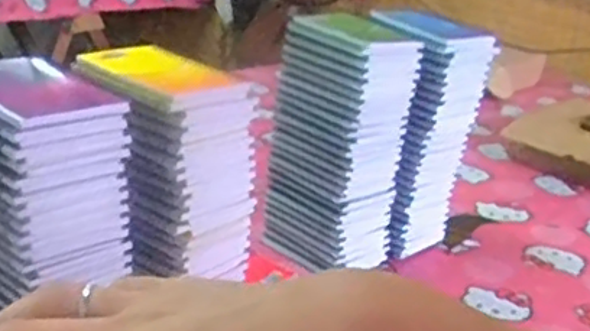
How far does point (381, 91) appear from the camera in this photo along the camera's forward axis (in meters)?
0.894

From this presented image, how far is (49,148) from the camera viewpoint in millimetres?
561

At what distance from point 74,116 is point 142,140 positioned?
95 mm

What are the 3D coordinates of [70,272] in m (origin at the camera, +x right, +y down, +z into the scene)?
(-0.171, 0.081, 0.617)

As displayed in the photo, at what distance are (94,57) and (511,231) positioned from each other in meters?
0.705

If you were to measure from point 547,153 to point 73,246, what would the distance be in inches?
39.98

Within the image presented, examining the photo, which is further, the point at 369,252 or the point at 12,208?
the point at 369,252

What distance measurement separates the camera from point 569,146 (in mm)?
1400

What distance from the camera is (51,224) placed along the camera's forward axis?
0.588 m

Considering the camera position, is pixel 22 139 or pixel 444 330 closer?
pixel 444 330

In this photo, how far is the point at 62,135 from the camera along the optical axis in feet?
1.852

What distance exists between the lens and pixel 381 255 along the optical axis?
3.343ft

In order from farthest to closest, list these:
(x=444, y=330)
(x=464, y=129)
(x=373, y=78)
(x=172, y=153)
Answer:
(x=464, y=129)
(x=373, y=78)
(x=172, y=153)
(x=444, y=330)

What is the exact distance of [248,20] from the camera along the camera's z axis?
2.809 meters

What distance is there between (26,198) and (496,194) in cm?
86.4

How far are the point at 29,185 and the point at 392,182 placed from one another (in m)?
0.516

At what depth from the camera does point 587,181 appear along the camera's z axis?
1.361 metres

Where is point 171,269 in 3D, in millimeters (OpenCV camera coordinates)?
(-105, 89, 688)

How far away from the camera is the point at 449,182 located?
40.94 inches

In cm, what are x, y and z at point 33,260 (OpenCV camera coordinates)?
(-18.8, 6.9, 58.7)

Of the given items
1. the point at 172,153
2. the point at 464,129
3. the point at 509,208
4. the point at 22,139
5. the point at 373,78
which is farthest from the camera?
the point at 509,208

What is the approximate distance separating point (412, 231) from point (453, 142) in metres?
0.125

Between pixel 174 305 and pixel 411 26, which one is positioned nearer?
pixel 174 305
